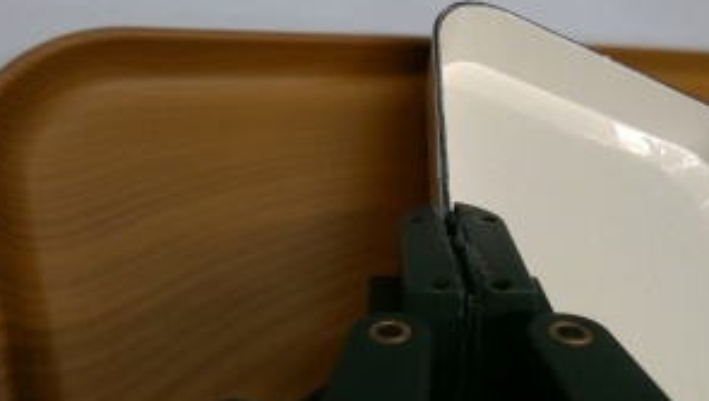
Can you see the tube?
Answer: No
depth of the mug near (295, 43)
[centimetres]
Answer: This photo doesn't show any mug.
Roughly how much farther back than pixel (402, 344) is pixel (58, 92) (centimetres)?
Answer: About 5.7 cm further away.
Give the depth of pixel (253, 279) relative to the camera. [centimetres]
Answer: Estimated at 12.7 cm.
